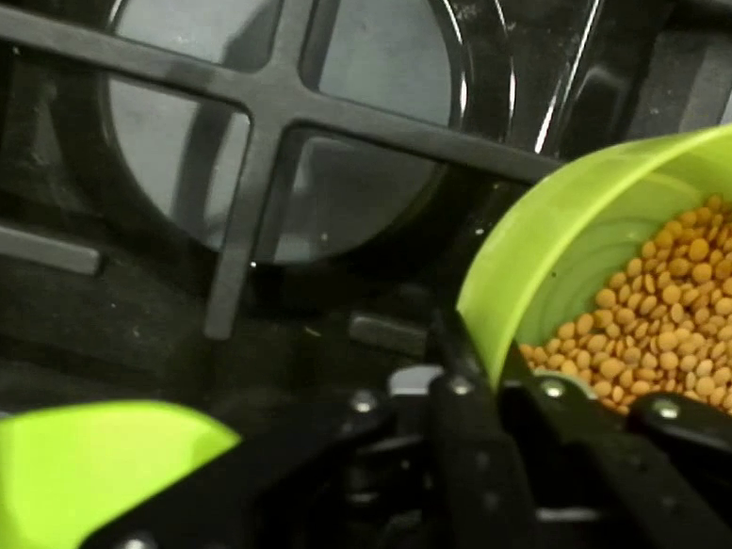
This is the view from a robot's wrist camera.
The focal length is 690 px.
The stove grates seen at (272, 93) have a depth from the camera of nineteen centimetres.
Pixel (114, 532) lies at roughly nine centimetres from the camera.
The distance between the camera and pixel (450, 107) comes out to twenty-three centimetres.
The extra depth of pixel (114, 313) over pixel (307, 36) is nine centimetres.
The distance between the lens and pixel (458, 256) is twenty-eight centimetres.
In the real scene, pixel (191, 194) and the stove grates seen at (272, 93) are separated by five centimetres, point to point.
Pixel (114, 313) and pixel (458, 256) sit about fourteen centimetres from each other.
